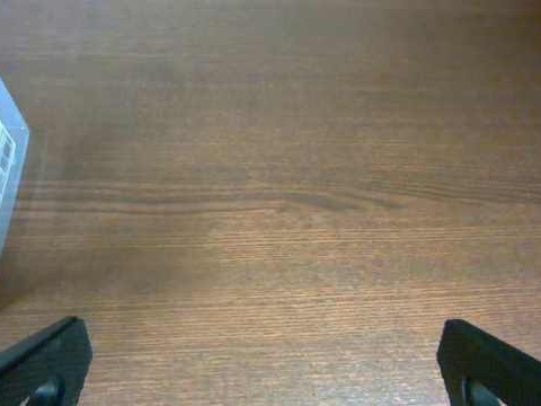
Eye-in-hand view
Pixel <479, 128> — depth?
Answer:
About 36.9 centimeters.
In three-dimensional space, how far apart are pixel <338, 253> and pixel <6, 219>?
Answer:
About 24.9 centimeters.
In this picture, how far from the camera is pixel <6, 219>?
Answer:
About 26.0 centimeters.
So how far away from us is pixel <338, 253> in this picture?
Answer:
About 28.4 centimeters.
